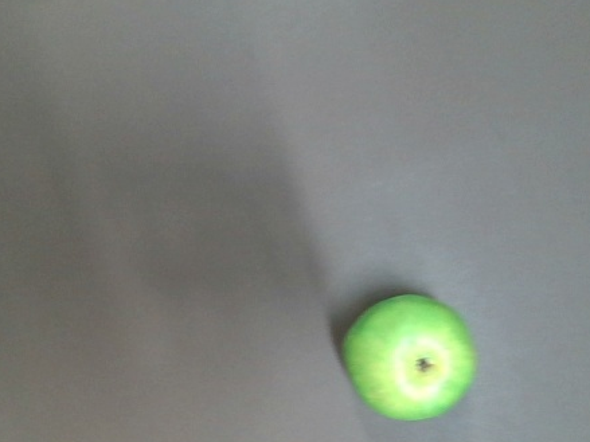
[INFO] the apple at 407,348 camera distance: 294 millimeters
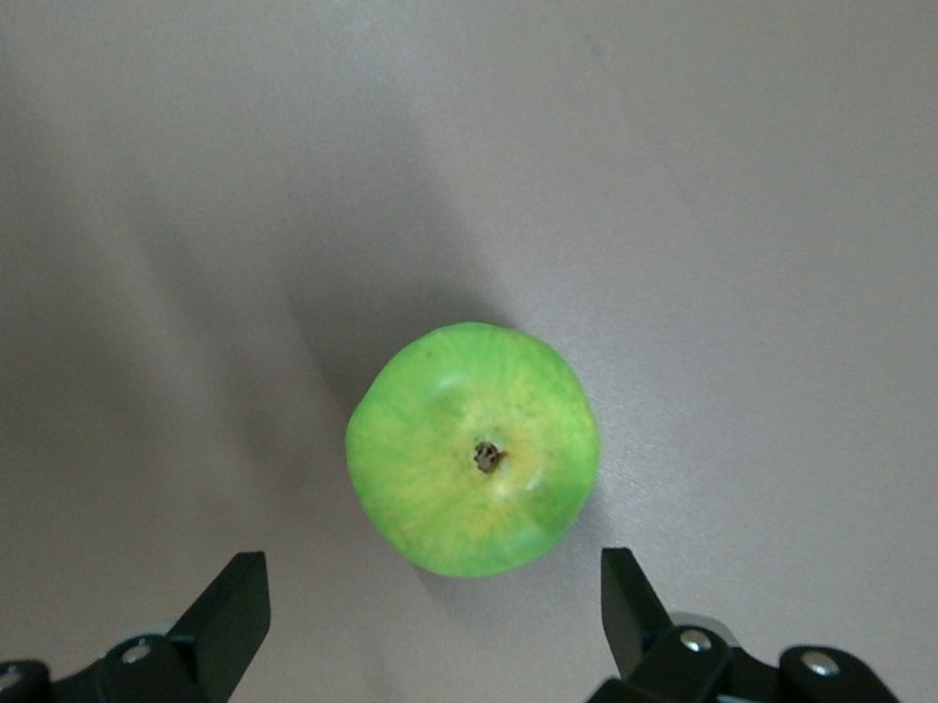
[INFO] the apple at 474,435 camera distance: 152 millimeters
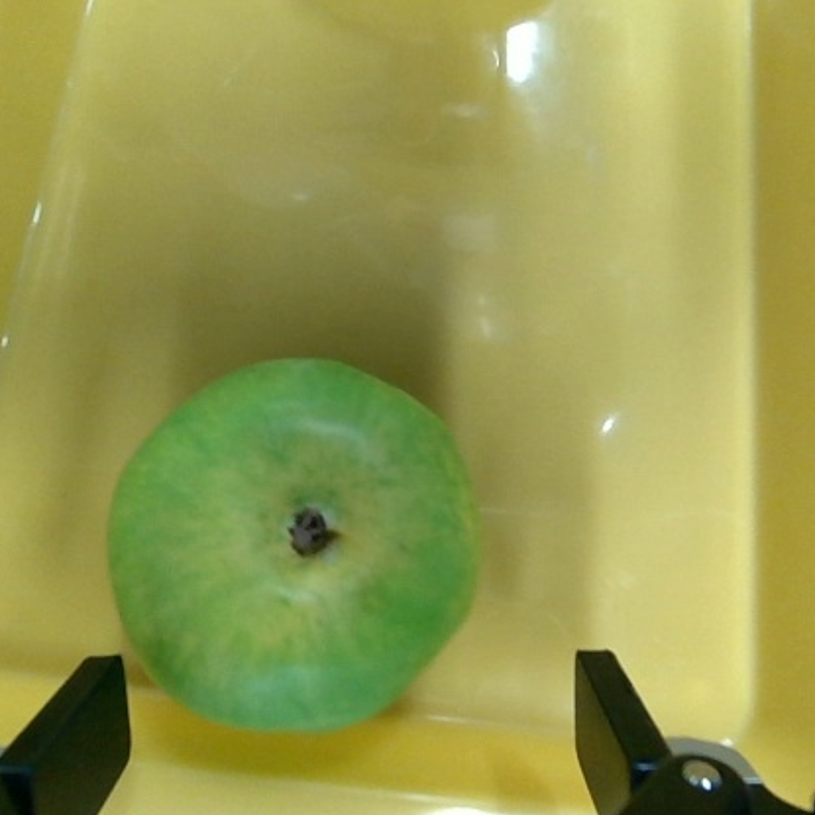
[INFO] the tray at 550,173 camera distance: 230 millimeters
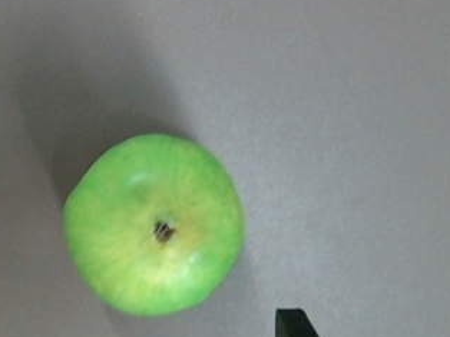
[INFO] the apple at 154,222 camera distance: 216 millimeters
